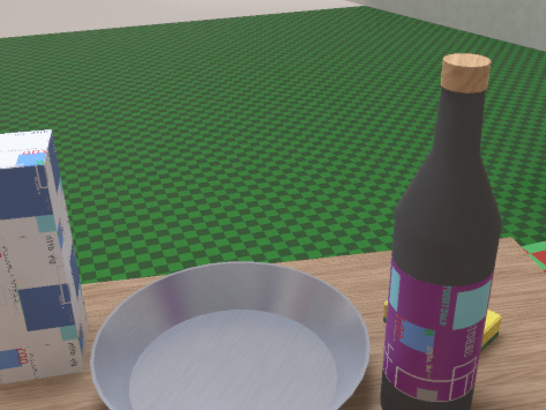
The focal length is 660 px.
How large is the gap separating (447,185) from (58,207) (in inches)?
12.61

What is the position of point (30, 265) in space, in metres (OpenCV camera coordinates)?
(-0.199, 0.049, 0.547)

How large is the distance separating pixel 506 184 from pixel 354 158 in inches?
23.73

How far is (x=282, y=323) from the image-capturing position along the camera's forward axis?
0.658 m

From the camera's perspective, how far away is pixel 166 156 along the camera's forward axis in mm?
2765

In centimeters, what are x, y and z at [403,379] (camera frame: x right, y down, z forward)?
(10.3, 13.7, 51.8)

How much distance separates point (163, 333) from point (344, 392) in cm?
19.9

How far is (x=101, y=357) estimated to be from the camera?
0.571m

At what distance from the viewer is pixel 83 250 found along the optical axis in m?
2.139

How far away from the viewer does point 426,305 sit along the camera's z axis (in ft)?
1.556

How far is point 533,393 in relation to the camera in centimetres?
57.4

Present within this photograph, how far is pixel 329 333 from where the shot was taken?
629 mm

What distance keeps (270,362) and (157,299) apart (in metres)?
0.130

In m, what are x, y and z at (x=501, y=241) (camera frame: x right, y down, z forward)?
(0.276, 0.044, 0.791)

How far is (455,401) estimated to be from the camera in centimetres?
51.8

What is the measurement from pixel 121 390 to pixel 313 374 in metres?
0.168

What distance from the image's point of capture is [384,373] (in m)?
0.543
